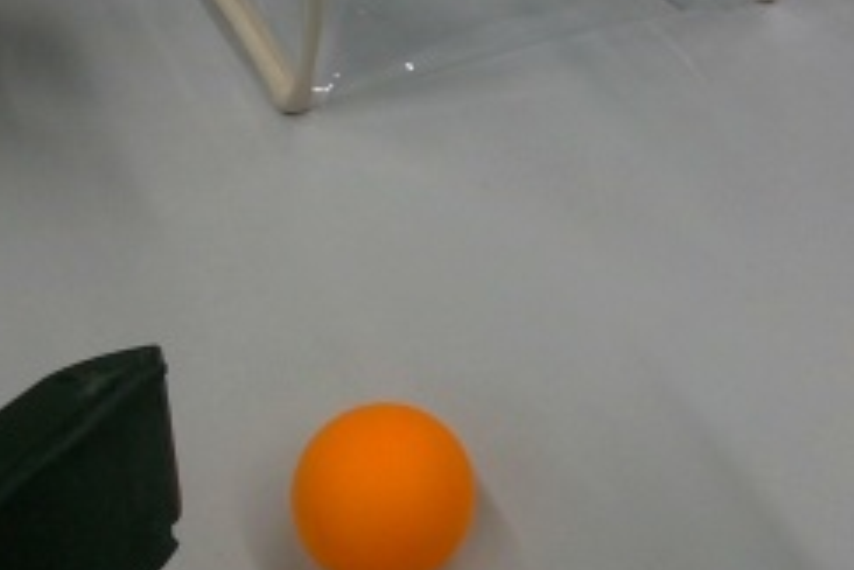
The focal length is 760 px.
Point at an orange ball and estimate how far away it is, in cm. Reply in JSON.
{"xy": [383, 477], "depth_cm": 15.1}
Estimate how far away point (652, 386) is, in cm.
21.4
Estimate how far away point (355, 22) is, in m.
0.30
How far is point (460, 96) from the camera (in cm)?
28.4
